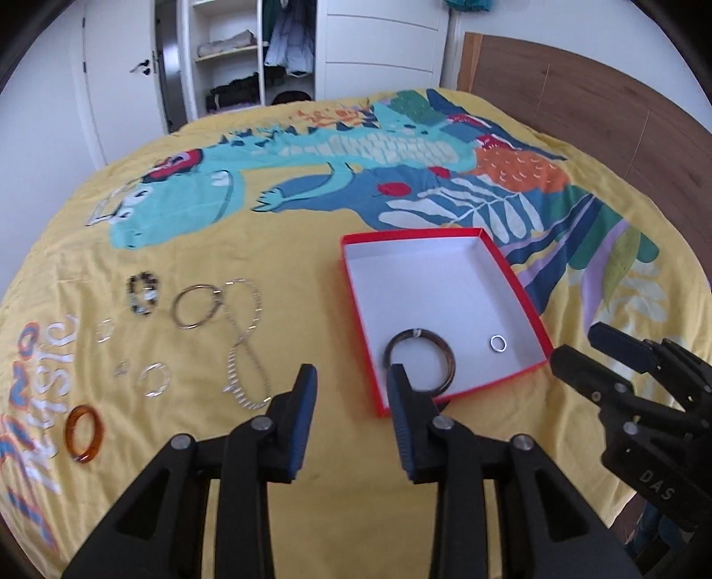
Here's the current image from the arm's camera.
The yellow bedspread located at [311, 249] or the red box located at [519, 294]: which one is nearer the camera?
The red box.

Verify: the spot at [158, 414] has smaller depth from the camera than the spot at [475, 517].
No.

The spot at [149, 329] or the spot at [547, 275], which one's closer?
The spot at [149, 329].

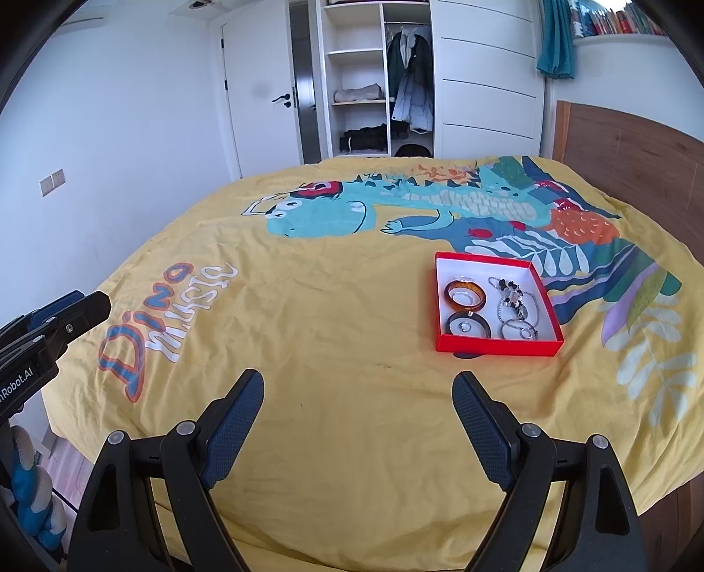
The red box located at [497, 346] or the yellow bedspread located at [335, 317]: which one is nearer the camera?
The red box.

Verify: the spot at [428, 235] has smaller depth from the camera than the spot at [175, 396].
No.

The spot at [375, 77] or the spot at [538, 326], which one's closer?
The spot at [538, 326].

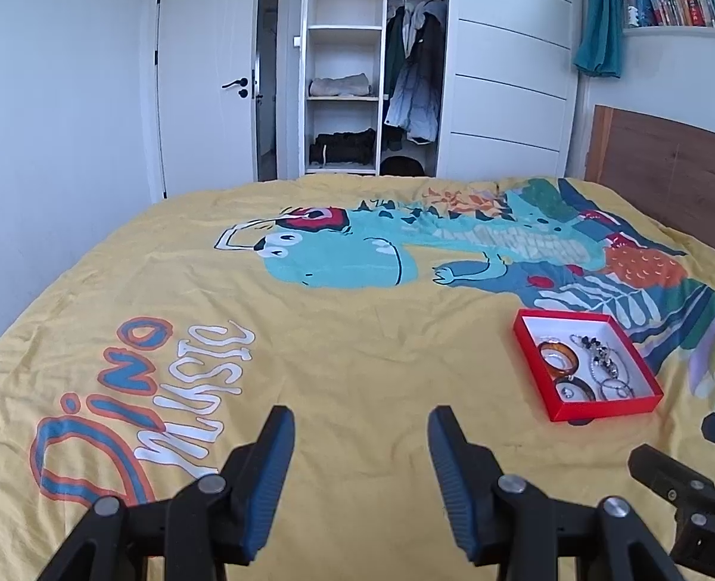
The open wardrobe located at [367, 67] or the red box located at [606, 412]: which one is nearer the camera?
The red box.

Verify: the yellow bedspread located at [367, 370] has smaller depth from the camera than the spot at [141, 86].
Yes.

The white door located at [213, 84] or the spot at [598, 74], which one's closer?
The spot at [598, 74].

